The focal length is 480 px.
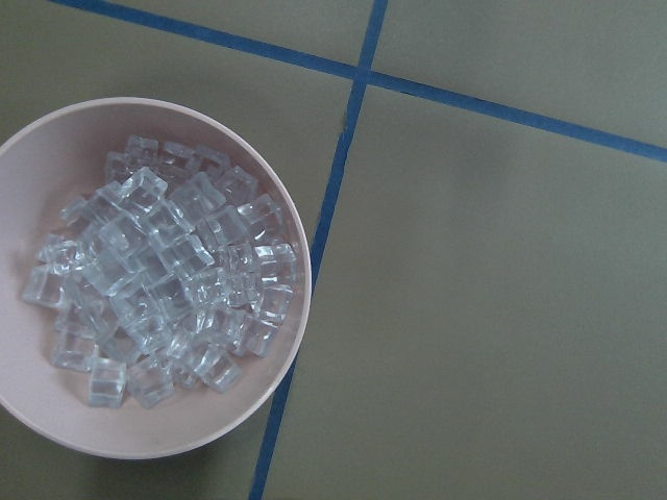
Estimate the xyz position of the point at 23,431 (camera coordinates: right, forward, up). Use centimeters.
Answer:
(-23.7, 36.5, -14.0)

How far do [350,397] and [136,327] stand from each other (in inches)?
6.55

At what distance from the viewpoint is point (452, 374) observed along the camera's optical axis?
37.4cm

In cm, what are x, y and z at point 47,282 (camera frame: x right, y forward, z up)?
(-18.8, 31.4, -2.2)

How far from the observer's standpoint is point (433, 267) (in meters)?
0.37

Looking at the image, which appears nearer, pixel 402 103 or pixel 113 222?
pixel 113 222

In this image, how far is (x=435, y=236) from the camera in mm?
368

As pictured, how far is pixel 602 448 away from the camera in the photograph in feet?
1.25

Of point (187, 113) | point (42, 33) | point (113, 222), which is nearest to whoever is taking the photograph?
point (187, 113)

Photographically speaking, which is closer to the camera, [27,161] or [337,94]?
[27,161]

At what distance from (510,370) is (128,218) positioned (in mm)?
298

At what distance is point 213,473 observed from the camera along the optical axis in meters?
0.37

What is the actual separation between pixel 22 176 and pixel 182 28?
15.6 cm

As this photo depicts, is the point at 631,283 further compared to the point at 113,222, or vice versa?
the point at 631,283

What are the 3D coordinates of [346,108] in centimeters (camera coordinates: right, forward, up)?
(0.9, 36.1, 10.5)

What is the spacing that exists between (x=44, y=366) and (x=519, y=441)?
1.139ft

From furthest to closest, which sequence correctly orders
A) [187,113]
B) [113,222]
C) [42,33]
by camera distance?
[42,33] > [113,222] > [187,113]

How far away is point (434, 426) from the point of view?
375 mm

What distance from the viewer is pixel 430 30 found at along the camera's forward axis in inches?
14.14

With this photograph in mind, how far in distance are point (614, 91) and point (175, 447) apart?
39.3cm

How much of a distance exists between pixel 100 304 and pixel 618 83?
0.41 metres

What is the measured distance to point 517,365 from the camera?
1.230ft

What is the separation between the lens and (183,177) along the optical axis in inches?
12.42
